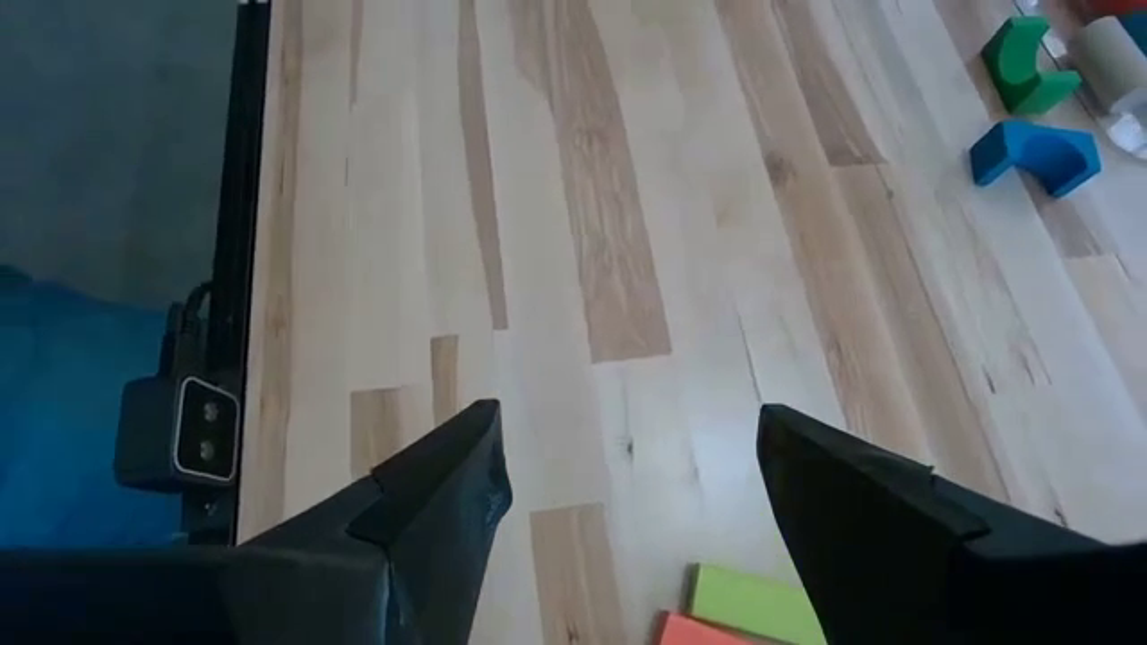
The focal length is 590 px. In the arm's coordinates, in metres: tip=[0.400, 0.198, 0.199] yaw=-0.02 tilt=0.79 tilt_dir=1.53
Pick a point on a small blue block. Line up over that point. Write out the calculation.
Small blue block: pixel (1045, 151)
Where the gripper would land: (595, 530)
Offset right in the image ~ 0.291 m
Offset up in the image ~ 0.233 m
Image right, in the arm's axes = (cos(yaw), sin(yaw)) = (cos(-0.02), sin(-0.02)) = (1.000, -0.020)
Image up, in the arm's axes = (-sin(yaw), cos(yaw)) = (0.020, 1.000)
Move = offset right * image right + offset up * image up = 0.291 * (1.000, -0.020) + 0.233 * (0.020, 1.000) = (0.296, 0.227) m
Target = tip + move = (0.400, 0.198) + (0.296, 0.227) = (0.696, 0.425) m
Distance to move = sqrt(0.296**2 + 0.227**2) = 0.373 m
Lined up to begin with (within 0.02 m)? 0.373 >= 0.02, so no
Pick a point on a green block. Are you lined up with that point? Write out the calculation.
Green block: pixel (750, 602)
Where the gripper would land: (595, 530)
Offset right in the image ~ 0.071 m
Offset up in the image ~ -0.033 m
Image right, in the arm's axes = (cos(yaw), sin(yaw)) = (cos(-0.02), sin(-0.02)) = (1.000, -0.020)
Image up, in the arm's axes = (-sin(yaw), cos(yaw)) = (0.020, 1.000)
Move = offset right * image right + offset up * image up = 0.071 * (1.000, -0.020) + (-0.033) * (0.020, 1.000) = (0.070, -0.034) m
Target = tip + move = (0.400, 0.198) + (0.070, -0.034) = (0.470, 0.164) m
Distance to move = sqrt(0.070**2 + (-0.034)**2) = 0.078 m
Lined up (within 0.02 m)? 0.078 >= 0.02, so no
